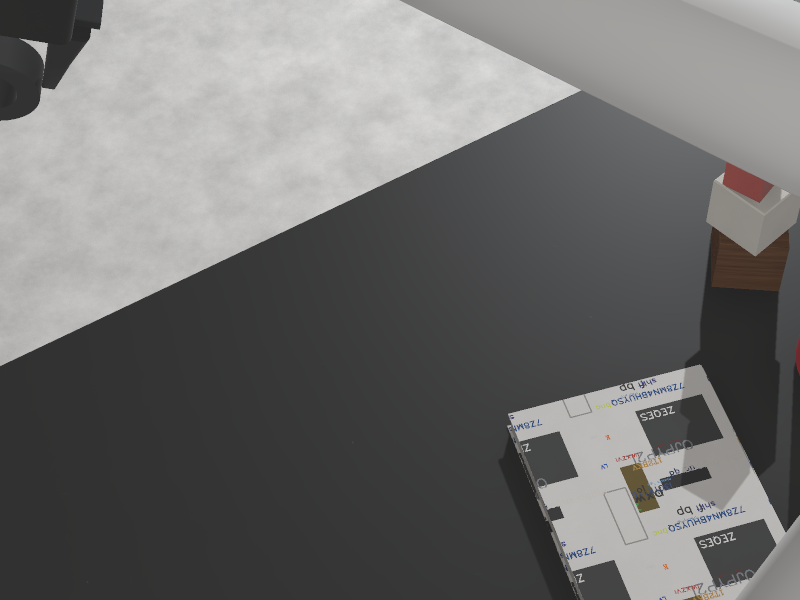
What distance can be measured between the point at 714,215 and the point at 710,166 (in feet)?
0.355

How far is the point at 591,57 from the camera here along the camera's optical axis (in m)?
0.429

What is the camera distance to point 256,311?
111.5 cm

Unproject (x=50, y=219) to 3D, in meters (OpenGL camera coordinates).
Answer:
(-0.440, 0.101, -2.167)

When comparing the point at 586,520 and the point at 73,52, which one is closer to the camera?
the point at 73,52

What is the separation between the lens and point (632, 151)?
3.924 feet

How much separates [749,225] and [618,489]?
0.188m

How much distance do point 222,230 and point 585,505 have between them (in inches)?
47.66

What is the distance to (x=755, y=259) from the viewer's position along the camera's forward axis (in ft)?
3.590

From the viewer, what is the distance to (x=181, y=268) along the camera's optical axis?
2113mm

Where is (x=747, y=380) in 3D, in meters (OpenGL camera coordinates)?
(0.217, -0.050, -1.074)

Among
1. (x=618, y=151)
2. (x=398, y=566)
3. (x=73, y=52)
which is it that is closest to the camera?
(x=73, y=52)

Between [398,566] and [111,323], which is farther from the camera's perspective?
[111,323]

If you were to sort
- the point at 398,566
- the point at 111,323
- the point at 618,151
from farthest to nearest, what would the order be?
the point at 618,151
the point at 111,323
the point at 398,566

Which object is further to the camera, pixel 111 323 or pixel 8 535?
pixel 111 323

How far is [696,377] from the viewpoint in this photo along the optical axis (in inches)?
41.68

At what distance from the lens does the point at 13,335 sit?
2.054m

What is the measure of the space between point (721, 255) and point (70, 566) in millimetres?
446

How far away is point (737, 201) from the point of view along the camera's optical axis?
106.0 cm

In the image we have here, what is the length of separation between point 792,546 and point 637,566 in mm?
503

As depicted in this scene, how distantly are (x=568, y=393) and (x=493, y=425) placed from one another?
0.173ft

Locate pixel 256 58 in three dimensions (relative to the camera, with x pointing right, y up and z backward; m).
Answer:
(-0.195, 0.328, -2.340)

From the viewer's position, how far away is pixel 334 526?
1.014 m
